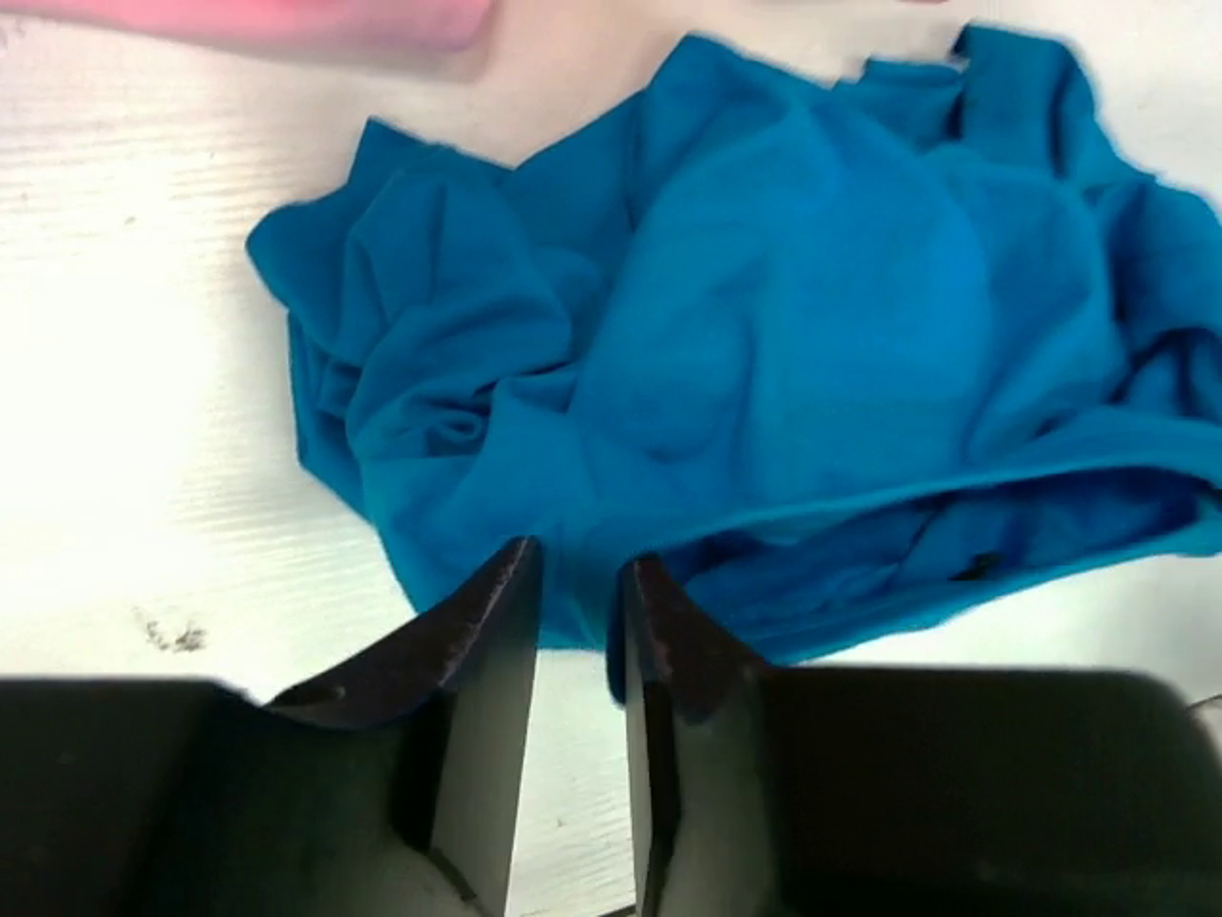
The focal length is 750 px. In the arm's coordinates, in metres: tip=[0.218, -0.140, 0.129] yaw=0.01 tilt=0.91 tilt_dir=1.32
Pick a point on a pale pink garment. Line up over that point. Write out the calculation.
Pale pink garment: pixel (371, 33)
Spot straight below the gripper: (533, 536)
Error right in the picture ≈ -0.038 m
Error up in the picture ≈ 0.149 m
Picture right, in the arm's axes = (cos(yaw), sin(yaw)) = (cos(0.01), sin(0.01)) = (1.000, 0.010)
Picture up, in the arm's axes = (-sin(yaw), cos(yaw)) = (-0.010, 1.000)
Move = error right × picture right + error up × picture up = -0.038 × (1.000, 0.010) + 0.149 × (-0.010, 1.000) = (-0.039, 0.149) m
Target = tip + move = (0.218, -0.140) + (-0.039, 0.149) = (0.179, 0.009) m
Distance to move = √((-0.039)² + 0.149²) = 0.154 m
Lined up to begin with (within 0.02 m)? 0.154 ≥ 0.02, so no
